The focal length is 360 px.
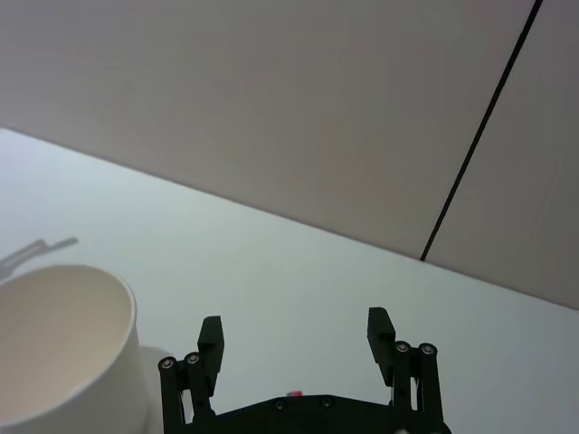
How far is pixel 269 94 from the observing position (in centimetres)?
34.3

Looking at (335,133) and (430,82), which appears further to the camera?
(335,133)

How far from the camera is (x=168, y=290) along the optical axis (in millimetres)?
356

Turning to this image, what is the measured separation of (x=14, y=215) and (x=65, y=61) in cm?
19.4

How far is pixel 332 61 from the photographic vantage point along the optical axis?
30.1 cm

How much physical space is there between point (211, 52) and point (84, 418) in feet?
1.008

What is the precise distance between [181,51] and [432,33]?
23.3 centimetres

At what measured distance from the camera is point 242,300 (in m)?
0.353

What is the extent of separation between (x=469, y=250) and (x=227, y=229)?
10.37 inches

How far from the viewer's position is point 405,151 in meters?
0.324

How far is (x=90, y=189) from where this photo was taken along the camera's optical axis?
0.461m

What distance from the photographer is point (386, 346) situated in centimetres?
14.7

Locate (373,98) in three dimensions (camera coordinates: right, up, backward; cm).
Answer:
(7.4, 10.3, -30.6)

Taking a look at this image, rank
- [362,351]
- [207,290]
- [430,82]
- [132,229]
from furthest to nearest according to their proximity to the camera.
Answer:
[132,229] → [207,290] → [362,351] → [430,82]

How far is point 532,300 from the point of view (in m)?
0.361

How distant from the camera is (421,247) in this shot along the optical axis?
382 millimetres

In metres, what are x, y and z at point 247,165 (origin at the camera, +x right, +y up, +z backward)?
(-0.045, 0.060, -0.408)

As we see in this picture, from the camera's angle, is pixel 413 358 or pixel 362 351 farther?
pixel 362 351

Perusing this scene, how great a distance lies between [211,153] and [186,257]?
0.124 meters

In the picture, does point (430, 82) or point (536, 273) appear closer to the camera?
point (430, 82)

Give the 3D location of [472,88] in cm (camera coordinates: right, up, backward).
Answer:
(14.3, 9.9, -27.1)

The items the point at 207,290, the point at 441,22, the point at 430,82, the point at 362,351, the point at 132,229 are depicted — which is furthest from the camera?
the point at 132,229

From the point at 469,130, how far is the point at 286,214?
0.711 feet
